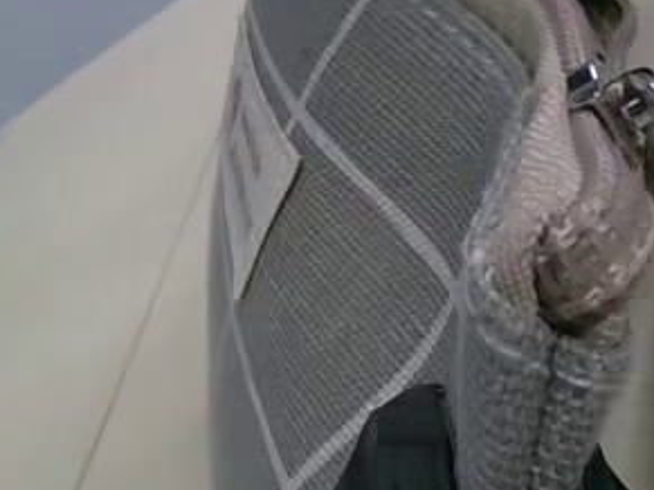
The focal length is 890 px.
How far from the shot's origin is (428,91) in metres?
0.11

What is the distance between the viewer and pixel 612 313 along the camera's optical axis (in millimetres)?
61

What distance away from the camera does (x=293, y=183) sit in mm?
147

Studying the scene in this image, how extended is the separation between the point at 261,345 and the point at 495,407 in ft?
0.31

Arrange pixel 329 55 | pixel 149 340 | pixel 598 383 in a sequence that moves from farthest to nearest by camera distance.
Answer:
pixel 149 340
pixel 329 55
pixel 598 383

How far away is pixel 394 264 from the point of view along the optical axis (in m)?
0.12

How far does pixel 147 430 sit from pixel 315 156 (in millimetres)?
189

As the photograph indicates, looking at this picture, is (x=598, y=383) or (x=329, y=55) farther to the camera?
(x=329, y=55)

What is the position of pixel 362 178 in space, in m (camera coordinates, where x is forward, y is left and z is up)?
(0.127, -0.005, 0.009)

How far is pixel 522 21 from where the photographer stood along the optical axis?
94 millimetres

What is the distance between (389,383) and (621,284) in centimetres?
5.6

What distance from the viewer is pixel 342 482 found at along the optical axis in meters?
0.07

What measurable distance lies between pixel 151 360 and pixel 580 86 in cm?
27.6

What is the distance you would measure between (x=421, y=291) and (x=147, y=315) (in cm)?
27.2

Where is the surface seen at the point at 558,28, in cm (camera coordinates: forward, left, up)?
(8.9, -2.3, 2.1)

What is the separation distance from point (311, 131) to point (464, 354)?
0.269 ft

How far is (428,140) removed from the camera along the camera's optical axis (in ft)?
0.37

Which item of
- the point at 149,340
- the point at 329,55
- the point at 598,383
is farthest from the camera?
the point at 149,340

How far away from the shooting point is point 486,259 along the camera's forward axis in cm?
6.3

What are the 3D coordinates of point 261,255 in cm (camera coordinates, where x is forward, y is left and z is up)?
(15.7, 1.1, -0.2)

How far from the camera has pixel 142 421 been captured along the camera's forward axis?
1.010ft

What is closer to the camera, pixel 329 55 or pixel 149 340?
pixel 329 55
